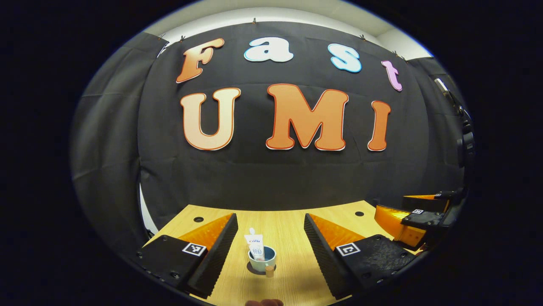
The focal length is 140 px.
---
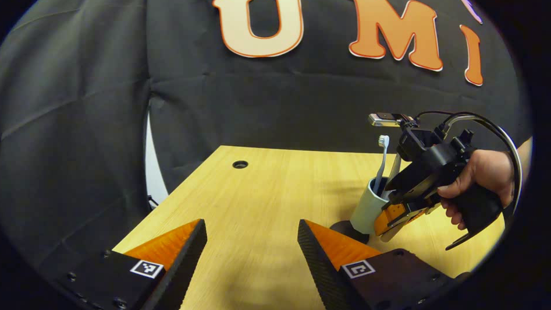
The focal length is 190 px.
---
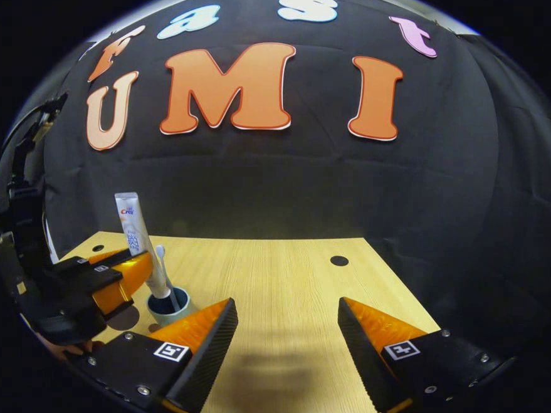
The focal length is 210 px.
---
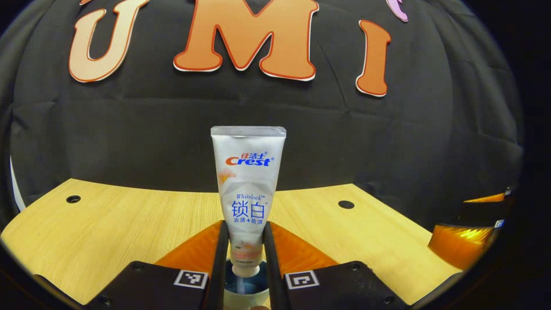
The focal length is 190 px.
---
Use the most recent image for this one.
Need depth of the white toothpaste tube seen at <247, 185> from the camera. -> 111 mm
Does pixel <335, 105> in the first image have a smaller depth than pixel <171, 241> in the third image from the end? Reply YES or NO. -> NO
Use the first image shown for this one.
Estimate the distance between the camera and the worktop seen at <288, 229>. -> 537 mm
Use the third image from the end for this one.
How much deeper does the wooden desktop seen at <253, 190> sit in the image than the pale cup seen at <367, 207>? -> 207 mm
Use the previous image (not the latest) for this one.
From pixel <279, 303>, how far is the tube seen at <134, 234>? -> 303 mm
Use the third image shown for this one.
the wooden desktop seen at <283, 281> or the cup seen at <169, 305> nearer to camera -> The cup
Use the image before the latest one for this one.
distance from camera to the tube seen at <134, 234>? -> 207 mm
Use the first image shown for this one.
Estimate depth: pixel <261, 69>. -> 519 mm
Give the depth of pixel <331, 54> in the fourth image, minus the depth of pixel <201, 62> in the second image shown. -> -99 mm
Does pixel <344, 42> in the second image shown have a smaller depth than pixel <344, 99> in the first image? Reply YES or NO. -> YES
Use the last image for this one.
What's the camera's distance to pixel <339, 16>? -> 407 mm
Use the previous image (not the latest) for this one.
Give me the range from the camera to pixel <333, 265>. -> 491 mm
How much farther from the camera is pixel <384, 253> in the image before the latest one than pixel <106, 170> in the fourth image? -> 238 mm
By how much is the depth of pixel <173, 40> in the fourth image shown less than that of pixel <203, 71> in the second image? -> 243 mm
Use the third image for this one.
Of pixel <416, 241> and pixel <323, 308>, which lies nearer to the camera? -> Pixel <323, 308>
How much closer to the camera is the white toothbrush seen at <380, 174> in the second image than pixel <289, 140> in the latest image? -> 221 mm
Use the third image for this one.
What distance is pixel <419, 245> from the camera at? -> 581 mm
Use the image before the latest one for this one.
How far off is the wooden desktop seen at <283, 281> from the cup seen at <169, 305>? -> 265 mm
